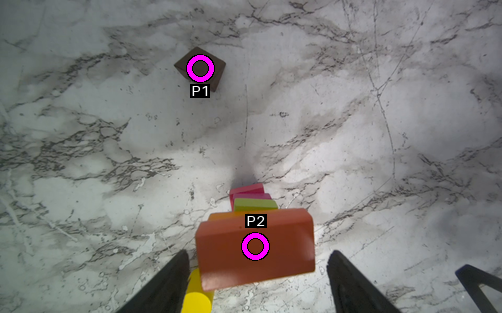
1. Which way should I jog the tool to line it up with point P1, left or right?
Left.
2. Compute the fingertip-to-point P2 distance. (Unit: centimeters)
1.2 cm.
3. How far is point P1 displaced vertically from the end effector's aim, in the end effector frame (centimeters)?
Up 8.7 cm.
